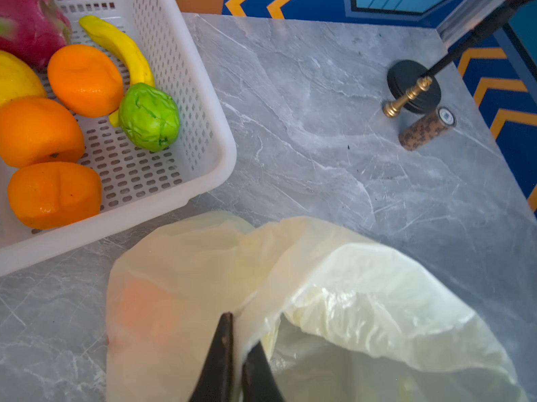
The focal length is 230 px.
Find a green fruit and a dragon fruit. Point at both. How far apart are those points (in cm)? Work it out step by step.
Green fruit: at (148, 112), depth ≈ 24.6 cm
Dragon fruit: at (22, 25), depth ≈ 24.3 cm
Gap in the image plane ≈ 16.0 cm
Depth gap = 24.6 - 24.3 = 0.3 cm
Straight-line distance = √(gap in the image plane² + depth gap²) = √(16.0² + 0.3²) = 16.0 cm
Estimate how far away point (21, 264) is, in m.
0.157
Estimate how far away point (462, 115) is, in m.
0.487
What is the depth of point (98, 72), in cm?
26.0
